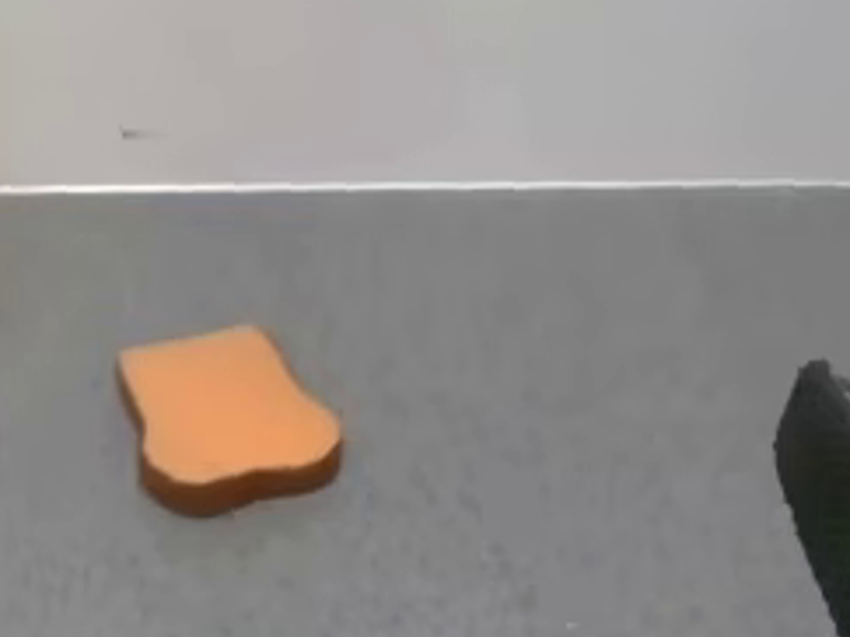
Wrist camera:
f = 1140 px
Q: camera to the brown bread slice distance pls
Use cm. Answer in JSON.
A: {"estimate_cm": 55.0}
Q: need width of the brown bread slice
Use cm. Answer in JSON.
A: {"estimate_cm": 9.0}
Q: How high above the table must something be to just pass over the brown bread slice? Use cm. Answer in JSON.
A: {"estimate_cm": 2.0}
